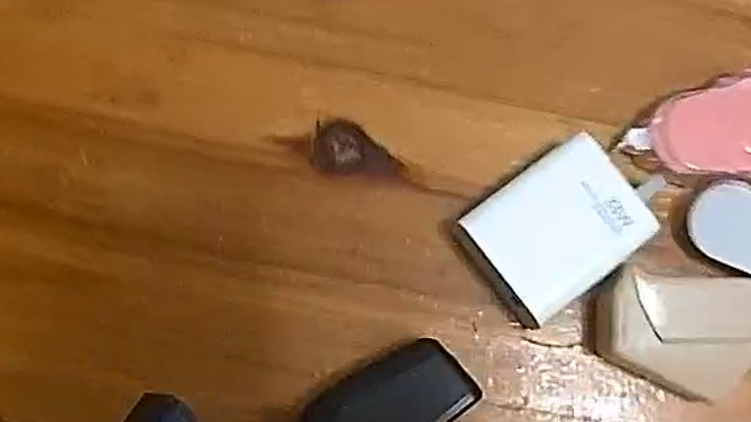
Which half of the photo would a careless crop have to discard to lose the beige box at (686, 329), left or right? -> right
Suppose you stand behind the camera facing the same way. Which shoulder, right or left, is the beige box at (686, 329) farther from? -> left
